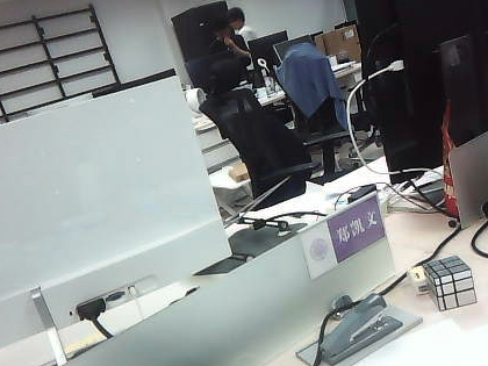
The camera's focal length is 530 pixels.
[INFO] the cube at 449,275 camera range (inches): 31.6
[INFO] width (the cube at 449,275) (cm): 6.3
